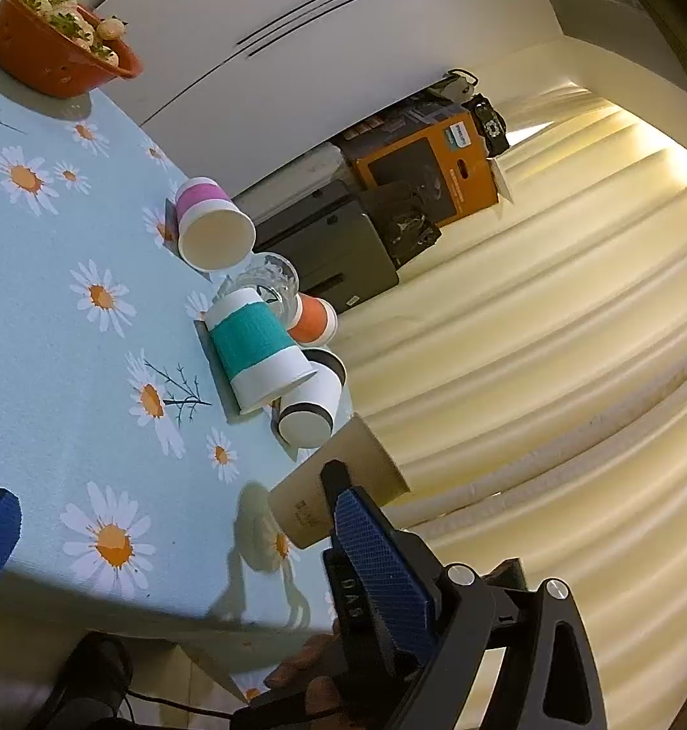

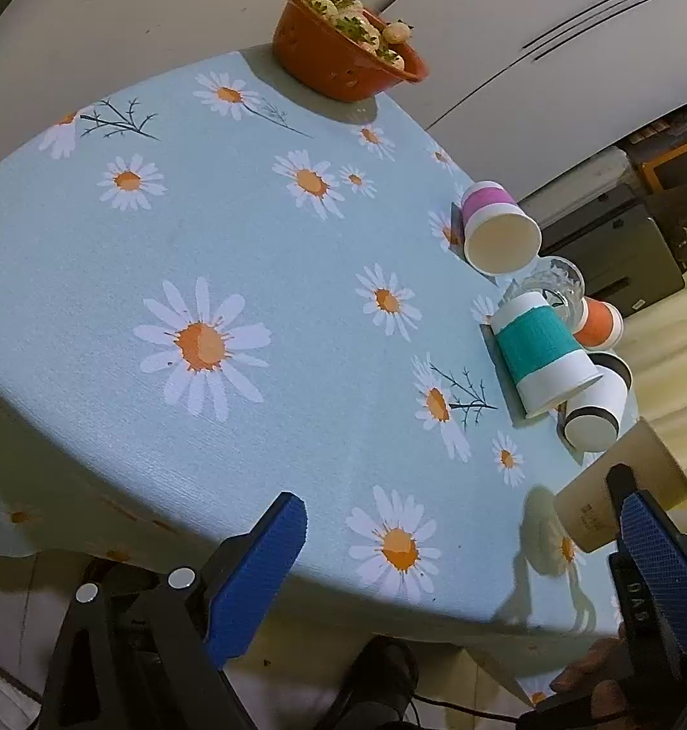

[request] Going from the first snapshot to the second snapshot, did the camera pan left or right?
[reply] Left
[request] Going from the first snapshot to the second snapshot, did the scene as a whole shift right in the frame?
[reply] Yes
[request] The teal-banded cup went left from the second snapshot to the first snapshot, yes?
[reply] Yes
